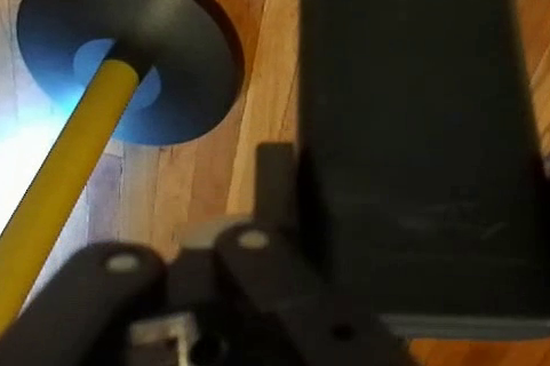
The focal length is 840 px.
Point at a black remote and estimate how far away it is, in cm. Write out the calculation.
Pixel: (415, 12)
Opposite edges: (300, 31), (514, 1)
Size in pixels = √((514 − 300)² + (31 − 1)²) = 216 px
Actual size ≈ 4.6 cm
Distance = focal length × actual size / size in pixels = 840 × 4.6 / 216 = 17.9 cm
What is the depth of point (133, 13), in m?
1.183
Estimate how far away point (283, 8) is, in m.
1.173
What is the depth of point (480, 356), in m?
1.662
